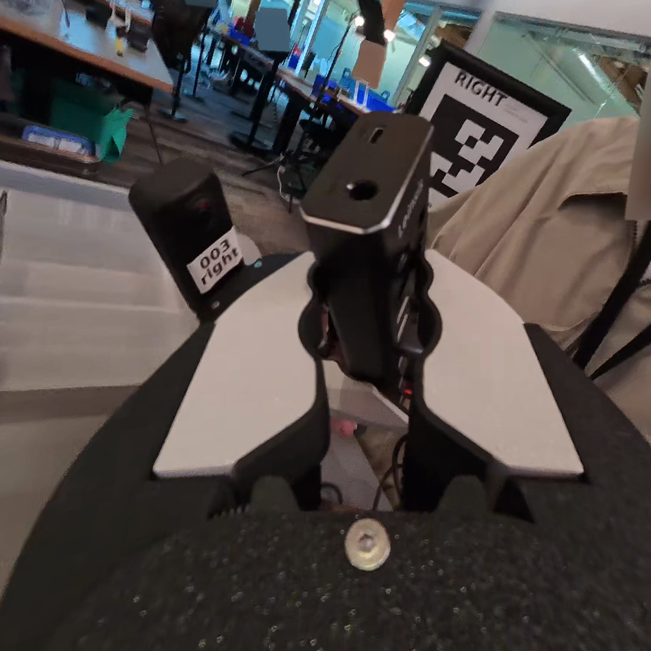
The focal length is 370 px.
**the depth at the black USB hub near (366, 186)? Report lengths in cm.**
9.8 centimeters.

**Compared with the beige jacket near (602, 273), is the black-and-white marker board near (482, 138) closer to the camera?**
No.

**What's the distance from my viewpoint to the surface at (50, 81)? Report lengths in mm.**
1351 millimeters.

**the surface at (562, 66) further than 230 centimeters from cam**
Yes.

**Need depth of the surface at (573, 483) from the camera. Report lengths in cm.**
5.8 centimeters.

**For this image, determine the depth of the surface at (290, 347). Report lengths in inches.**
3.5 inches.

